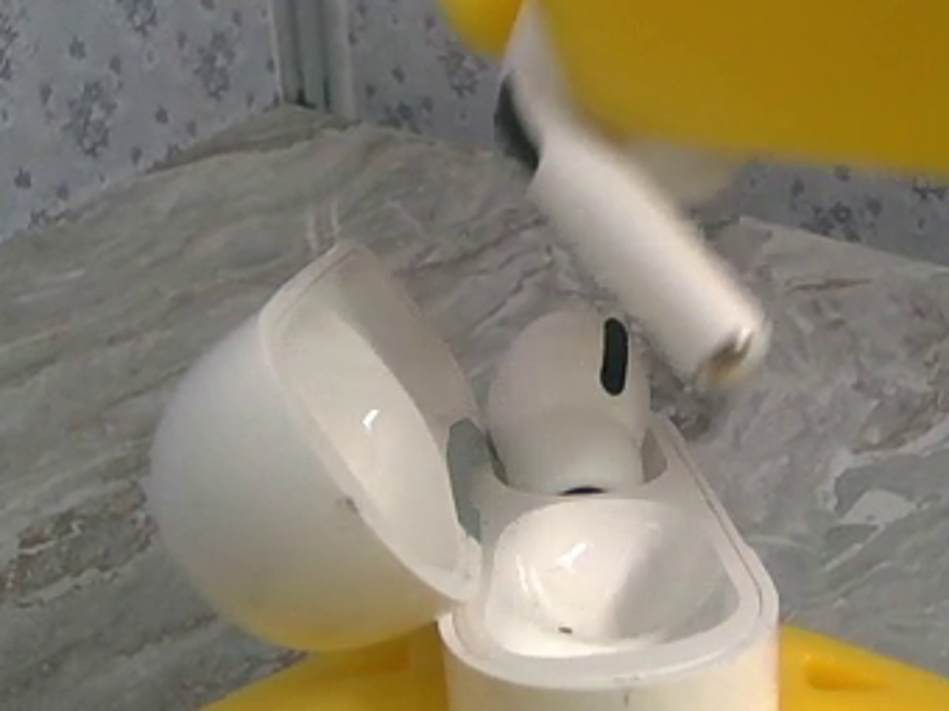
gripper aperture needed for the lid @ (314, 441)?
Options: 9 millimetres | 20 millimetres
20 millimetres
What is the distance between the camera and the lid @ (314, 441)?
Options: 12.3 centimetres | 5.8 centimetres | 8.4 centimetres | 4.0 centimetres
5.8 centimetres
